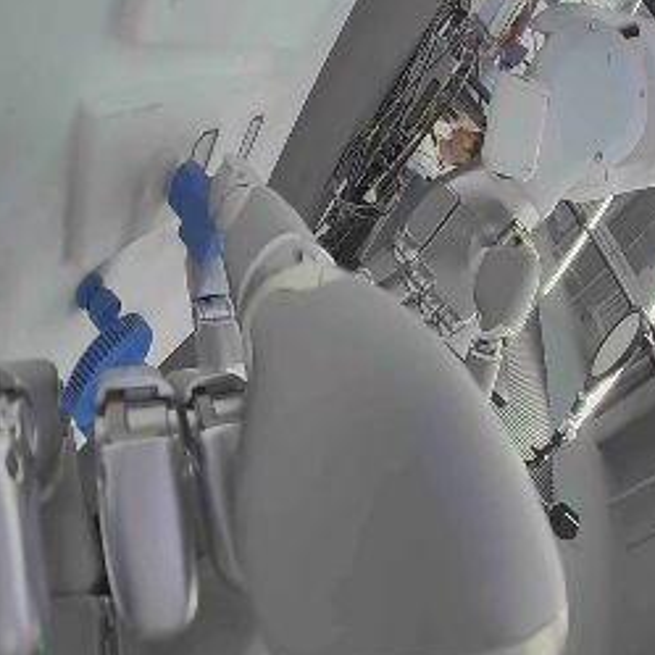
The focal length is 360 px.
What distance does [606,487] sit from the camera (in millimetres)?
2470

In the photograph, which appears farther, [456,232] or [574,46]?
[456,232]

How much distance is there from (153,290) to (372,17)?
0.226 m

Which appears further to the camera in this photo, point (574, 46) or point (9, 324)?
point (574, 46)

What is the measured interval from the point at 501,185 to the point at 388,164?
16.91 inches

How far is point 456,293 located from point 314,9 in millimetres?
195

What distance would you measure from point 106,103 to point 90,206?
0.089ft

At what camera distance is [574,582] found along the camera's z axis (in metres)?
1.603

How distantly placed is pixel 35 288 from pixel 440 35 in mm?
589

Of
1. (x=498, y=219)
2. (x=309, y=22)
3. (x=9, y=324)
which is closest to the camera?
(x=9, y=324)

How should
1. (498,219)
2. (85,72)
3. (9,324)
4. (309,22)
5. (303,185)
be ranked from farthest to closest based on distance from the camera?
(303,185) → (498,219) → (309,22) → (9,324) → (85,72)

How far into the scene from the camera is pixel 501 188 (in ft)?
0.769

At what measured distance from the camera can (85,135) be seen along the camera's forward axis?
8.0cm

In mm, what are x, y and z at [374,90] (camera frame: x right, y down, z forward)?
(61, -233, 399)

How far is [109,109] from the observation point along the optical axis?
0.081 meters

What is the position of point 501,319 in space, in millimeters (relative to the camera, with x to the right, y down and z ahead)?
(114, -4, 218)

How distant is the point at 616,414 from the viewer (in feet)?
9.118

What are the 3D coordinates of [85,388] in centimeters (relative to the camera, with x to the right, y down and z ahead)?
(-11.9, 2.4, 14.8)

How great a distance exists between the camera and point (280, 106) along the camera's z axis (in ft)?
0.603

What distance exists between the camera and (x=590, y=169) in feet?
0.610

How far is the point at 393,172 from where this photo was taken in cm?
65.1

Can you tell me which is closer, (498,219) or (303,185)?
(498,219)

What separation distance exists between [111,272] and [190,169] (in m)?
0.054
